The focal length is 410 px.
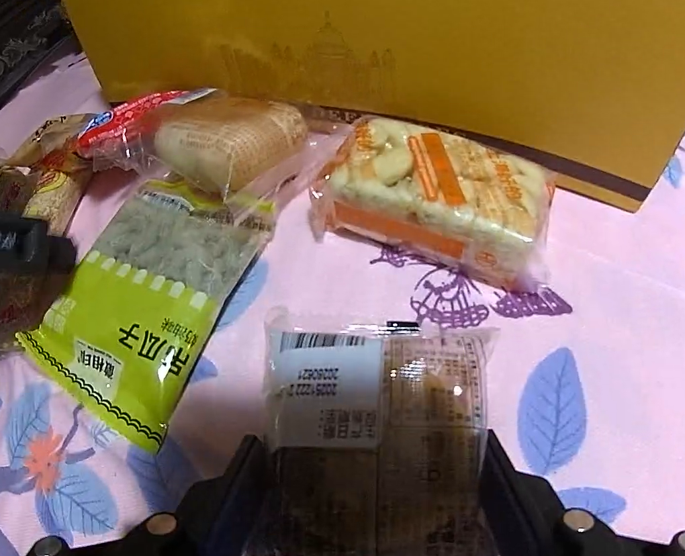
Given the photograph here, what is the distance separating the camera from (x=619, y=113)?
0.129 meters

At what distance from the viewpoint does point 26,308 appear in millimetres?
141

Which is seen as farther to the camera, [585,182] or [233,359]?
[585,182]

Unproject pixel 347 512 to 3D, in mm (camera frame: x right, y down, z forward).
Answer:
(1, 58, 92)

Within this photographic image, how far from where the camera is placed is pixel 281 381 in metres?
0.108

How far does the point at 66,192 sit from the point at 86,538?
0.575 ft

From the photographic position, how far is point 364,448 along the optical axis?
99 millimetres

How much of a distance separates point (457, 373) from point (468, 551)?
0.163ft

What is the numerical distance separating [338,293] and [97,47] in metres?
0.218

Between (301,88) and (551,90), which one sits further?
(301,88)

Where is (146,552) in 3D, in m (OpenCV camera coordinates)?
(-0.038, 0.050, 0.059)

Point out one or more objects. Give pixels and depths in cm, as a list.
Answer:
- yellow box [407,33]: 14.2 cm
- brown cake packet [380,430]: 10.1 cm
- round table [675,315]: 13.2 cm
- bench [675,369]: 12.0 cm
- pink leaf-print cloth [628,369]: 12.3 cm

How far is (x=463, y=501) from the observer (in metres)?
0.092

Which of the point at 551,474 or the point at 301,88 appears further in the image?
the point at 301,88

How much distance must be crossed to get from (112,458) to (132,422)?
0.019 m

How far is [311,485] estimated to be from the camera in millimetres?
95

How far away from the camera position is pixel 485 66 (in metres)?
0.141

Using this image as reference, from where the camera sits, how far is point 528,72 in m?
0.135
